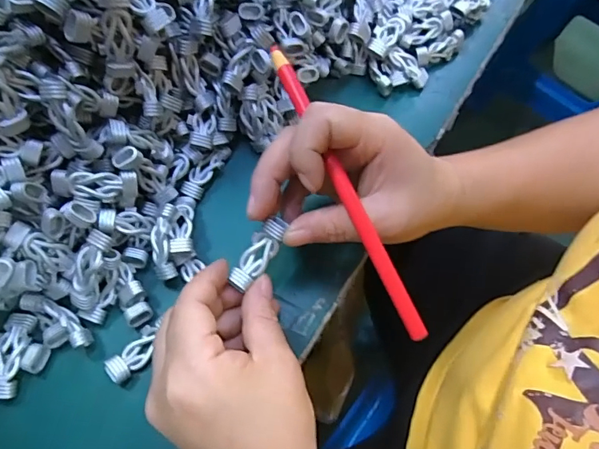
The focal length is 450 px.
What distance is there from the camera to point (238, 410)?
18.8cm

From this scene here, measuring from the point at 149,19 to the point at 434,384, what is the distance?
0.30 metres

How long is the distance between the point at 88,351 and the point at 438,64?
323mm

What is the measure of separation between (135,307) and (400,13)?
28.6 centimetres

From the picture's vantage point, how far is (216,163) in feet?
1.00

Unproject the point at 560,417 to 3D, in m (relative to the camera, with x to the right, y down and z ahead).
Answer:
(0.105, 0.077, 0.180)

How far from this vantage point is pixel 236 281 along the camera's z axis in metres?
0.24

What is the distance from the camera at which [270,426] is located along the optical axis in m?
0.19

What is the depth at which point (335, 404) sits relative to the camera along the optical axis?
1.536 feet

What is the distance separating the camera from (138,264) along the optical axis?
27.4 centimetres

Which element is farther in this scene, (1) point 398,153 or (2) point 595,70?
(2) point 595,70

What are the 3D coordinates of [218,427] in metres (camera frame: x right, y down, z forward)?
(-0.033, 0.083, 0.184)

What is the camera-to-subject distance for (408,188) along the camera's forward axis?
0.786 ft

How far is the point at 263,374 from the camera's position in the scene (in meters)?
0.20

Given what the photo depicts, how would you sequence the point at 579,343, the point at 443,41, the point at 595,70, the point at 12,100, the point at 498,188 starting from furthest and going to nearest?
the point at 595,70
the point at 443,41
the point at 498,188
the point at 12,100
the point at 579,343

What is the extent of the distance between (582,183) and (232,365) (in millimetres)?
240

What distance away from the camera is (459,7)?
0.36m

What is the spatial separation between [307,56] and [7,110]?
0.19m

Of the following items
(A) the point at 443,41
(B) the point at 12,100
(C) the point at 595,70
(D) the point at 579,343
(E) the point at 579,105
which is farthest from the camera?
(C) the point at 595,70

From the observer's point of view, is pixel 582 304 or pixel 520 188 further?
pixel 520 188

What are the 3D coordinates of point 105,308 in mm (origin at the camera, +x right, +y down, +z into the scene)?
(-114, 49, 263)

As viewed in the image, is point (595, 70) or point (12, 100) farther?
point (595, 70)

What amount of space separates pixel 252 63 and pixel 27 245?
172 millimetres
